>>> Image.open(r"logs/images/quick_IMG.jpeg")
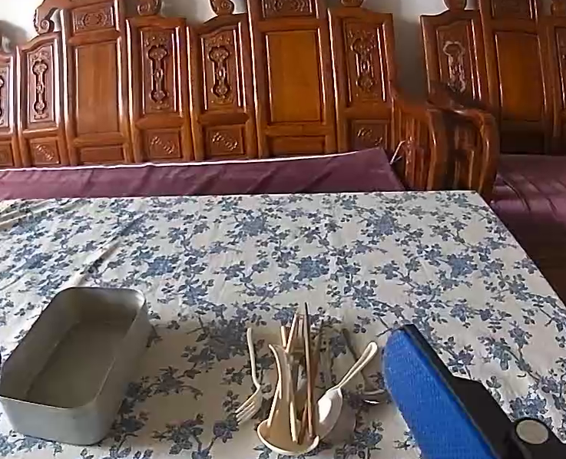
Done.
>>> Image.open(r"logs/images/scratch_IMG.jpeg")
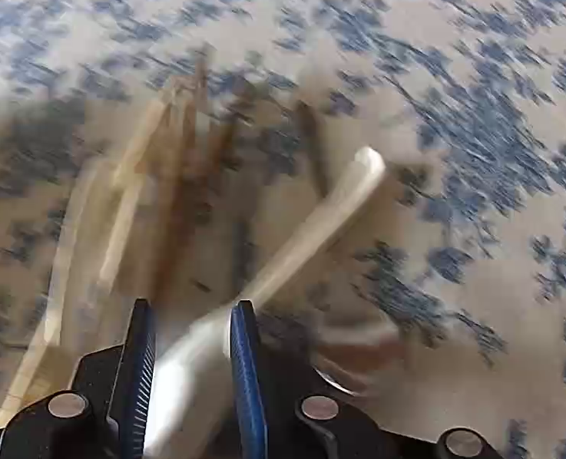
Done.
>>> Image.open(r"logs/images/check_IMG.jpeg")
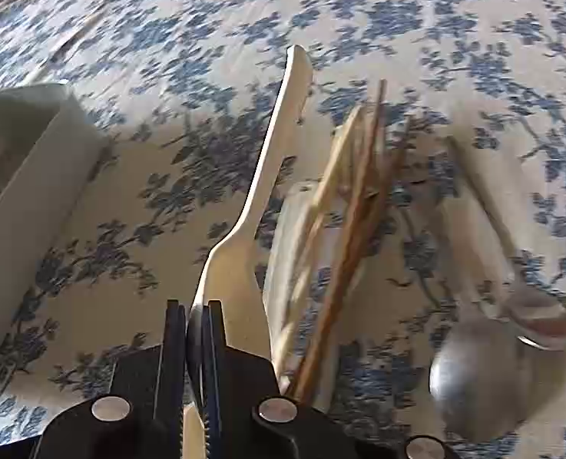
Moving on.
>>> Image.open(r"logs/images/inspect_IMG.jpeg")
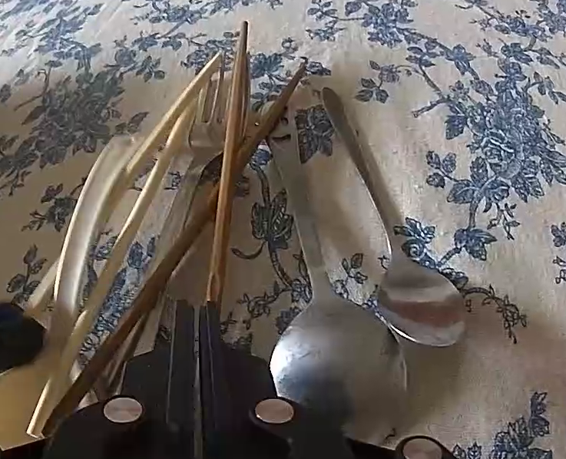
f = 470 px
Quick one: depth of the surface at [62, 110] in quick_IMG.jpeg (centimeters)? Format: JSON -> {"value_cm": 158}
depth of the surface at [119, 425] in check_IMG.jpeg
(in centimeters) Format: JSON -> {"value_cm": 7}
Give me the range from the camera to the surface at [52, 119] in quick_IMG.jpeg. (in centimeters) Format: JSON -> {"value_cm": 159}
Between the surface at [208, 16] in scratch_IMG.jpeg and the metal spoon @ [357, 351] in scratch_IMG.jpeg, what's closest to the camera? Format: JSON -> {"value": "metal spoon @ [357, 351] in scratch_IMG.jpeg"}
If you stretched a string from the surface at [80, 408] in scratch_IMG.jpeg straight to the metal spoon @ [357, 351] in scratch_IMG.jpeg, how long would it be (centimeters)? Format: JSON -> {"value_cm": 10}
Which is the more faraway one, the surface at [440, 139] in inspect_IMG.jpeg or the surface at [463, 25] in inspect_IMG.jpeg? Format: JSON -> {"value": "surface at [463, 25] in inspect_IMG.jpeg"}
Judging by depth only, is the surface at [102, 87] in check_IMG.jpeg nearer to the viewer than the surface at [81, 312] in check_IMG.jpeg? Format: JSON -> {"value": false}
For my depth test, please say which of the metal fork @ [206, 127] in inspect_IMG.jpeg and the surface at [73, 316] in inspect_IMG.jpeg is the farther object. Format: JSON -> {"value": "metal fork @ [206, 127] in inspect_IMG.jpeg"}
